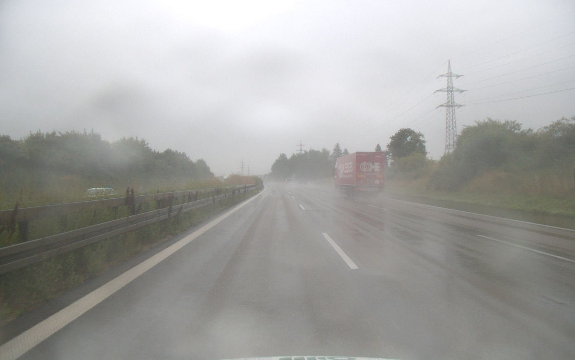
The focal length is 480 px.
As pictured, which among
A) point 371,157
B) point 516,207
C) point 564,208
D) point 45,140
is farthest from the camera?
point 45,140

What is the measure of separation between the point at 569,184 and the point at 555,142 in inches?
280

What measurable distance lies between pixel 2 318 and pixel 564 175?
1257 inches

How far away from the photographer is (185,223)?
16144mm

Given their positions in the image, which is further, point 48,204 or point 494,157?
point 494,157

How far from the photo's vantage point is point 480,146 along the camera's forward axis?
1780 inches

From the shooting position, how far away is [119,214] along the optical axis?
10754 mm

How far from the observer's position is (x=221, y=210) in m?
24.3

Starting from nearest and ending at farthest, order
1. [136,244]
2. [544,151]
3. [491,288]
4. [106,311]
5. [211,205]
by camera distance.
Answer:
[106,311] → [491,288] → [136,244] → [211,205] → [544,151]

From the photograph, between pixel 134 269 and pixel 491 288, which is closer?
pixel 491 288

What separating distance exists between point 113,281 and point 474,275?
18.5 ft

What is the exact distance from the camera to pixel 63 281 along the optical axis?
23.3 ft

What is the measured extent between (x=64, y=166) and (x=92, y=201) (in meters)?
65.1

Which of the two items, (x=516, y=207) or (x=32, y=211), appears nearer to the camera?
(x=32, y=211)

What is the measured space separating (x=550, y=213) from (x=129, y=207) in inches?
834

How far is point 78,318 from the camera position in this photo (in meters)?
5.54

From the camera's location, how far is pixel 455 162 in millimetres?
45682

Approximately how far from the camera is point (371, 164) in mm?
42630

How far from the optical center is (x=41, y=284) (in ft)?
23.9

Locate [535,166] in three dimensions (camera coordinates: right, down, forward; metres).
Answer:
(18.17, -0.74, 36.06)

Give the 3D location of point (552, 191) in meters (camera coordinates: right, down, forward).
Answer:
(15.80, 0.85, 29.32)

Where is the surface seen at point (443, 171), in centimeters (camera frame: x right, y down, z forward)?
(1773, -60, 5679)

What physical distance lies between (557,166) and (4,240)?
34.0 metres
